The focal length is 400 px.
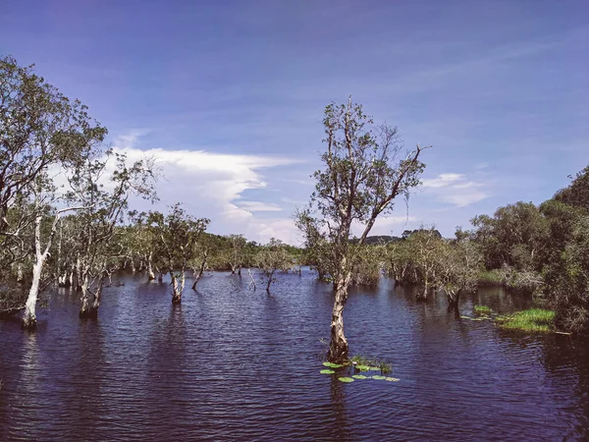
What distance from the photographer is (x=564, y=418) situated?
70.1ft

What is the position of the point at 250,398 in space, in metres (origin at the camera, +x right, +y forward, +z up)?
(-2.59, 23.89, -10.49)

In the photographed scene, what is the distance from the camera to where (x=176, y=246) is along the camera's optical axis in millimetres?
70125

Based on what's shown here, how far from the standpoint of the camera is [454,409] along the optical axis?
22.5 metres

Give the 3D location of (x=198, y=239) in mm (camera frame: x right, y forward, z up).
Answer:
(-17540, 73938, -3328)

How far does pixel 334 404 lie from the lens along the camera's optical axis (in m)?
23.0

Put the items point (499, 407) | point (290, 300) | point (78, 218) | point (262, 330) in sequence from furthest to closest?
point (290, 300)
point (78, 218)
point (262, 330)
point (499, 407)

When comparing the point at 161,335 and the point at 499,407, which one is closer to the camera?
the point at 499,407

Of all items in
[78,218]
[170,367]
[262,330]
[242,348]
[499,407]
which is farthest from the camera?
[78,218]

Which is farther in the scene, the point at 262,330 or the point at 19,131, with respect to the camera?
the point at 262,330

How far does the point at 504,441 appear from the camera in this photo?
1861 centimetres

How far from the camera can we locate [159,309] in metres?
61.3

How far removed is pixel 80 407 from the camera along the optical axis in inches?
857

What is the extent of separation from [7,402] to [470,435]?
79.3 ft

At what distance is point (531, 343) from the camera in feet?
129

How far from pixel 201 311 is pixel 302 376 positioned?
3537 centimetres

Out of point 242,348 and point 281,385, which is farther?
point 242,348

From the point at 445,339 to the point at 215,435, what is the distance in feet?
98.0

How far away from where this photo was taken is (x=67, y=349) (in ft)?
112

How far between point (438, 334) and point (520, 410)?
863 inches

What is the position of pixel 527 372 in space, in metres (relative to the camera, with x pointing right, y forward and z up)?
(17.22, 29.80, -11.20)

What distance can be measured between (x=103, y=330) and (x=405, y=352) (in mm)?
31410

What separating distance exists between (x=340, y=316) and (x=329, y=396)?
665cm
